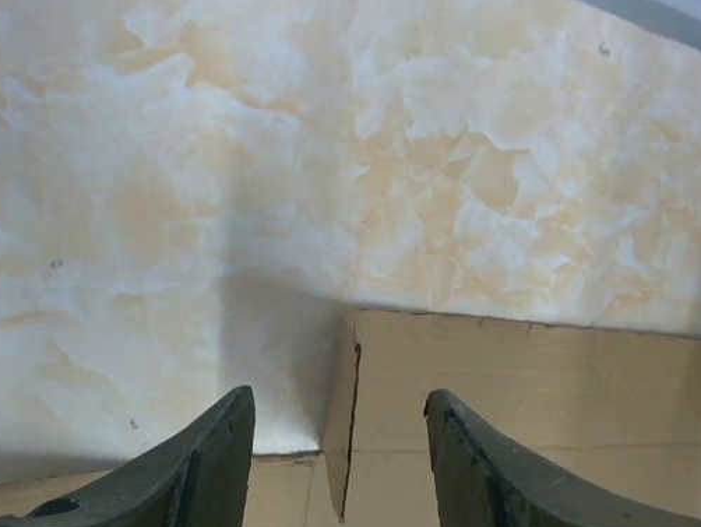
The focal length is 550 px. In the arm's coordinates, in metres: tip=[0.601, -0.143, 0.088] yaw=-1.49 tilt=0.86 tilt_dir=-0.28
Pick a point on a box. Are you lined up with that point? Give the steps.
Box: at (666, 420)
Where the gripper would land if lowered vertically: (287, 372)
Offset right in the picture ≈ 0.214 m
Offset up in the picture ≈ -0.040 m
Picture right, in the arm's axes = (cos(yaw), sin(yaw)) = (cos(-1.49), sin(-1.49)) = (0.081, -0.997)
Picture up, in the arm's axes = (-sin(yaw), cos(yaw)) = (0.997, 0.081)
Move = offset right · picture right + offset up · picture up = 0.214 · (0.081, -0.997) + (-0.040) · (0.997, 0.081) = (-0.023, -0.217) m
Goal = tip + move = (0.601, -0.143) + (-0.023, -0.217) = (0.578, -0.360) m
Length of the move = √((-0.023)² + (-0.217)²) = 0.218 m
Lined up (within 0.02 m)? 0.218 ≥ 0.02, so no
